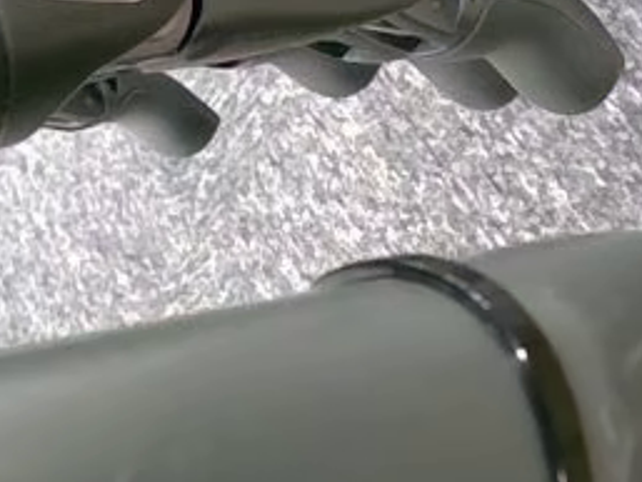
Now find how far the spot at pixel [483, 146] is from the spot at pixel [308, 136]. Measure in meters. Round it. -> 0.17 m.
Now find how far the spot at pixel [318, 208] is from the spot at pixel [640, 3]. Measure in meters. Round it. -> 0.28 m.
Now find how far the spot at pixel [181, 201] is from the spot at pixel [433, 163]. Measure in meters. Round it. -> 0.26 m.
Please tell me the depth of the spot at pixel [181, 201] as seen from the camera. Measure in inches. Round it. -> 37 in.
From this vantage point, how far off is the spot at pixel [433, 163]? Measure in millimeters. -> 773 mm.
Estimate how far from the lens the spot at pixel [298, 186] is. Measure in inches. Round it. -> 34 in.
